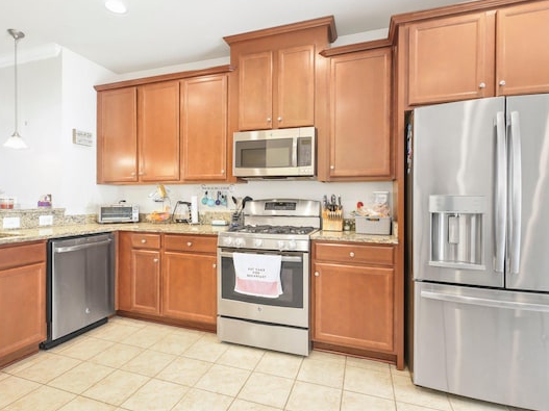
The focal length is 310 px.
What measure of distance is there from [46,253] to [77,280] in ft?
1.21

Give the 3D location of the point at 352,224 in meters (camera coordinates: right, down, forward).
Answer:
(0.70, 0.17, 2.87)

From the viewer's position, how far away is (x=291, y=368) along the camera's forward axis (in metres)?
2.25

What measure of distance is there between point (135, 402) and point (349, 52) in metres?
2.93

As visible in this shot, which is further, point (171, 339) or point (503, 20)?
point (171, 339)

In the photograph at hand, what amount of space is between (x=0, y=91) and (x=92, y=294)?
2569mm

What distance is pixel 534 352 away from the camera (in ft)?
6.06

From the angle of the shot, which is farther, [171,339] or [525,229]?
[171,339]

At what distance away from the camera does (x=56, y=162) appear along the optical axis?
9.95 feet

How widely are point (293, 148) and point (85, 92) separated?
2448mm

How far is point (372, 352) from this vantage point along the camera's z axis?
239 centimetres

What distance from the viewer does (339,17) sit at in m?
2.61

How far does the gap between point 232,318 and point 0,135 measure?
325 centimetres

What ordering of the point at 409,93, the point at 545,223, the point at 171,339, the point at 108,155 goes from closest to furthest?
the point at 545,223 < the point at 409,93 < the point at 171,339 < the point at 108,155

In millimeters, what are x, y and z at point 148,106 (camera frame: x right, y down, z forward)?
(-1369, -1070, 3248)

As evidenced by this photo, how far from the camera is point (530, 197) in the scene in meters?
1.83

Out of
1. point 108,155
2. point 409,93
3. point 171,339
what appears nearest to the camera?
point 409,93

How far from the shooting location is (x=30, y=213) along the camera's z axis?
2784 millimetres

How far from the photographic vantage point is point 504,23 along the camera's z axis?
202 centimetres

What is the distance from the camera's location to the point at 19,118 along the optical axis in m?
3.15

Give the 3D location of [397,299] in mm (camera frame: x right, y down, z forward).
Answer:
(853, 656, 2248)

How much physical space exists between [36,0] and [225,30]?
1.48 metres

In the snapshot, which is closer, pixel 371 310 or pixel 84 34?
pixel 371 310
